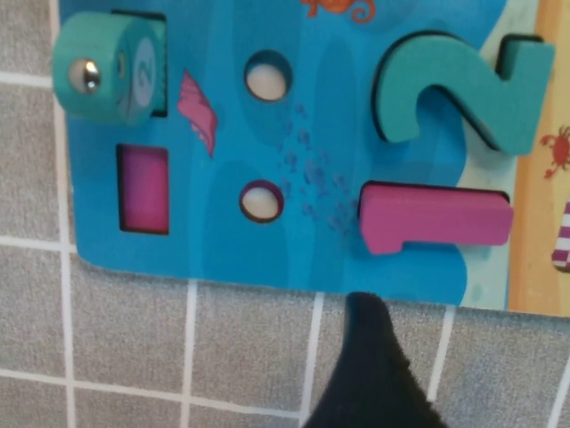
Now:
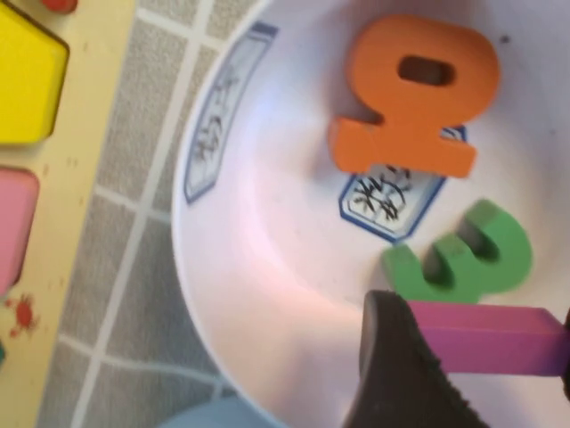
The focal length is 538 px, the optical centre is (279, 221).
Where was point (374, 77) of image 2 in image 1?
out of view
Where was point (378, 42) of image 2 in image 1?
out of view
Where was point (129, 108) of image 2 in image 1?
out of view
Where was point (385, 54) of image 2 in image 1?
out of view
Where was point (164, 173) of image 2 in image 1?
out of view
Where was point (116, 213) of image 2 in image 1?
out of view
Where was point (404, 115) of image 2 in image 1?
out of view
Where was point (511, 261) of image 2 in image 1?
out of view
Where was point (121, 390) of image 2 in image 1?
out of view
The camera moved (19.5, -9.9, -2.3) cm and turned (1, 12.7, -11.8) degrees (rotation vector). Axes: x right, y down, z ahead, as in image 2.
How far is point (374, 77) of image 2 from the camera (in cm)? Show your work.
In image 1: out of view, so can't triangulate
Depth by eye ≈ 12.9 cm
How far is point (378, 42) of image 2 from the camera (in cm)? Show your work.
In image 1: out of view, so can't triangulate
Depth by eye ≈ 12.7 cm
